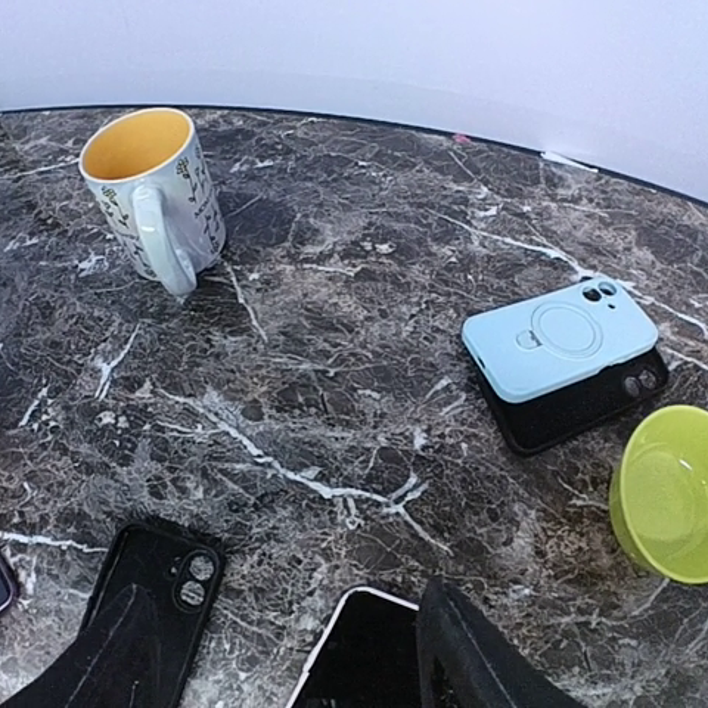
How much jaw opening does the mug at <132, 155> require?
8.1 cm
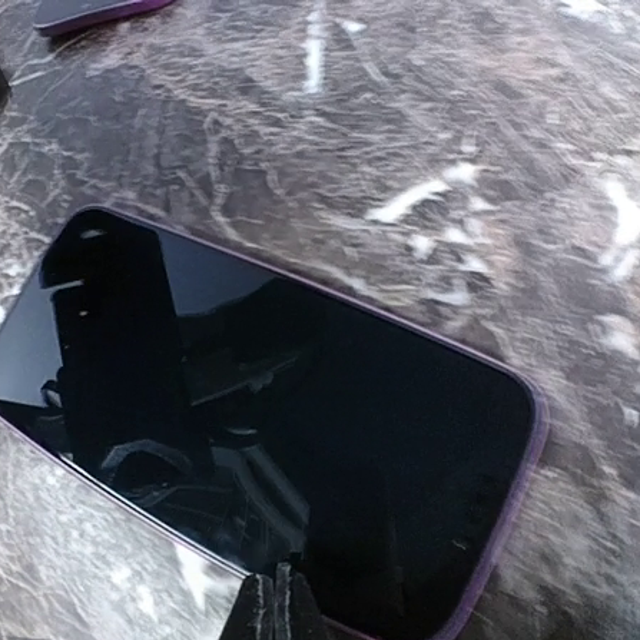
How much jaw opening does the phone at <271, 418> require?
7.5 cm
